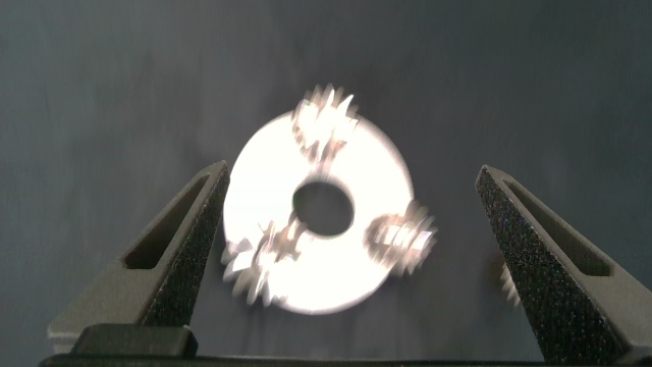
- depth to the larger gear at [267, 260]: 8.9 inches.
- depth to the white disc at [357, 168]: 10.0 inches.
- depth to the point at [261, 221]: 9.0 inches.
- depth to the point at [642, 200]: 13.8 inches.
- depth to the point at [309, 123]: 9.2 inches.
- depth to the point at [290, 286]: 9.0 inches.
